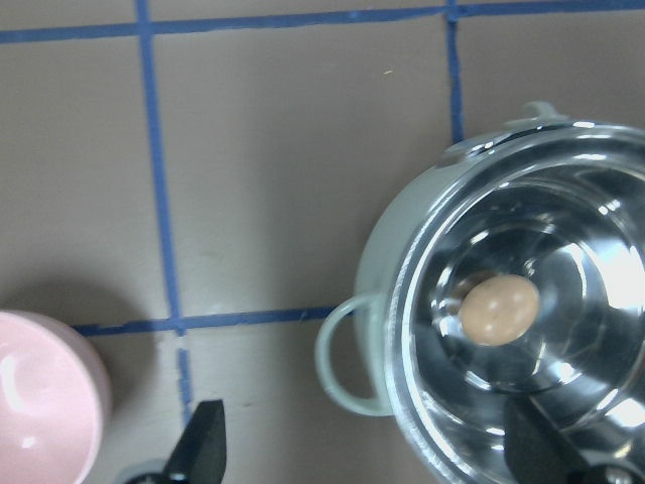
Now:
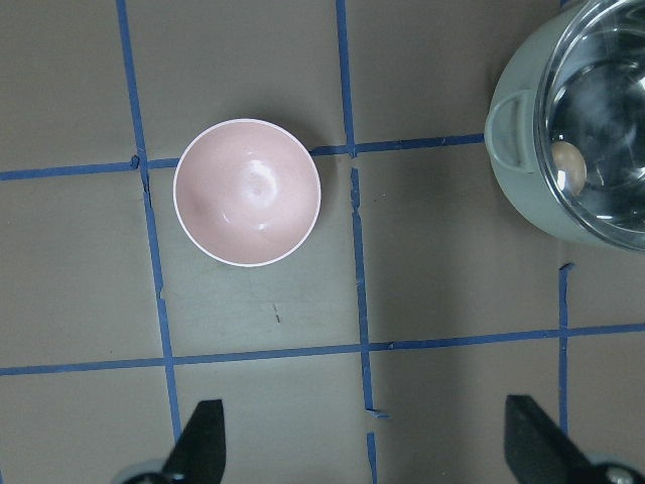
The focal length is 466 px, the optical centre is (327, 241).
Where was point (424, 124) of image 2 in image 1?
[278, 291]
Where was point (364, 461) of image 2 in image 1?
out of view
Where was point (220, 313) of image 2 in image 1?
out of view
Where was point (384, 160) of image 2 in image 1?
[224, 339]
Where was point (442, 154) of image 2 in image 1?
[304, 331]
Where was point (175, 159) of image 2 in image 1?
out of view
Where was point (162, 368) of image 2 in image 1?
out of view
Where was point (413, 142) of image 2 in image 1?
[263, 315]
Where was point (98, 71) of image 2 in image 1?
out of view
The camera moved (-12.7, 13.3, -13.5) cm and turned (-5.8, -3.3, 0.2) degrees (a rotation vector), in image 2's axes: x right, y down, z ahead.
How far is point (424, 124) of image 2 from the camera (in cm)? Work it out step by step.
Match in image 1: (278, 291)
Lens distortion: small
With the camera's turn undone = (278, 291) rotated by (5.8, 3.3, -0.2) degrees = (305, 244)
Shift in y = 244 - 124 = 120 px
Pixels from centre = 244 - 241 = 3 px
Depth = (focal length * move down - pixels from centre * move ahead) / shift = (466 * 13.3 - 3 * (-13.5)) / 120 = (6197.8 - (-40.5)) / 120 = 6238.3 / 120 = 52.0 cm
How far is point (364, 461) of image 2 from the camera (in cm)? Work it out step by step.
Match in image 1: out of view, so can't triangulate
Estimated depth ~ 58.5 cm
